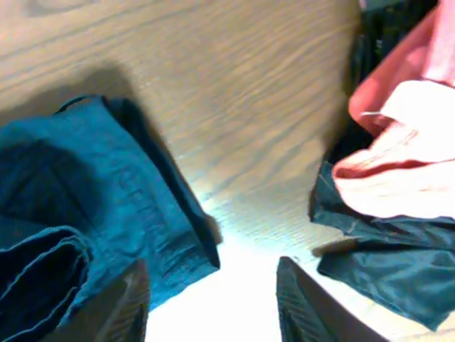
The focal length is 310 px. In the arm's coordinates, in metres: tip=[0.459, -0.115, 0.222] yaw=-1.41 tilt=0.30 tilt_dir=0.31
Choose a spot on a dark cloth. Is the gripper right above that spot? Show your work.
Dark cloth: at (403, 266)
Going straight down, the gripper lands at: (221, 173)
Offset right in the image ≈ 0.192 m
Offset up in the image ≈ -0.094 m
Image right, in the arm's axes = (cos(yaw), sin(yaw)) = (cos(-1.41), sin(-1.41)) = (0.160, -0.987)
Image up, in the arm's axes = (-sin(yaw), cos(yaw)) = (0.987, 0.160)
Move = offset right × image right + offset up × image up = 0.192 × (0.160, -0.987) + (-0.094) × (0.987, 0.160) = (-0.062, -0.205) m
Goal = tip + move = (0.459, -0.115) + (-0.062, -0.205) = (0.397, -0.320) m
Distance to move = √((-0.062)² + (-0.205)²) = 0.214 m
Lined up (within 0.02 m)? 0.214 ≥ 0.02, so no
